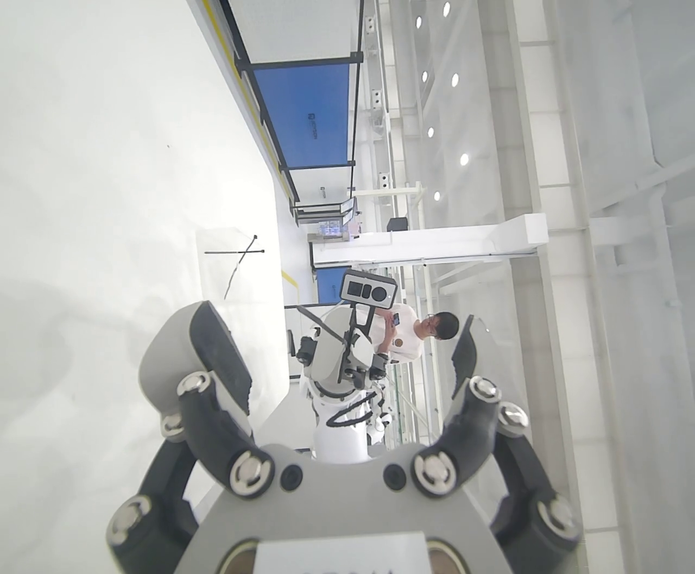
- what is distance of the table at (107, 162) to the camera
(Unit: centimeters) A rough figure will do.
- 17 cm.
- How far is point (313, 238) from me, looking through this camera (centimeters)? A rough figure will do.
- 398 cm.
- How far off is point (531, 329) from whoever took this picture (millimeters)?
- 3198 mm.
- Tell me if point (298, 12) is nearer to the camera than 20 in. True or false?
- False.
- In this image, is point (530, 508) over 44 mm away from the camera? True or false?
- True.
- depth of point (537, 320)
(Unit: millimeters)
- 3193 mm.
